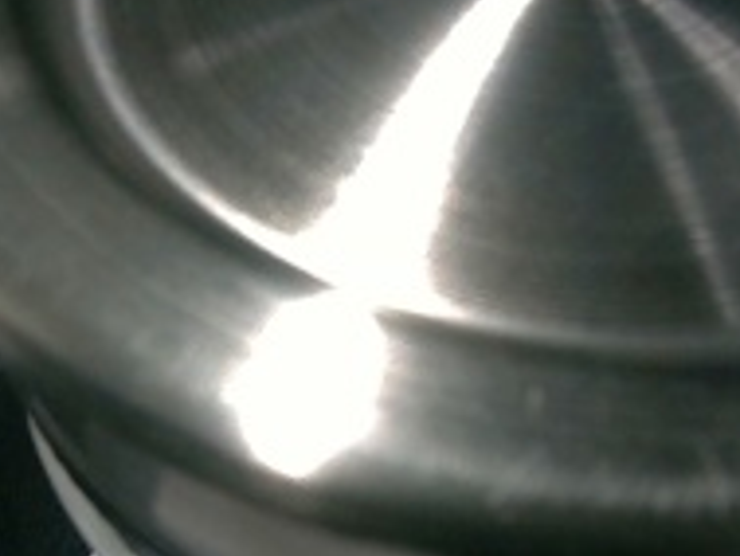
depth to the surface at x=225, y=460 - 0.055 meters.
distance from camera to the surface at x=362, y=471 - 0.053 meters.
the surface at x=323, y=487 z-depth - 0.054 meters.
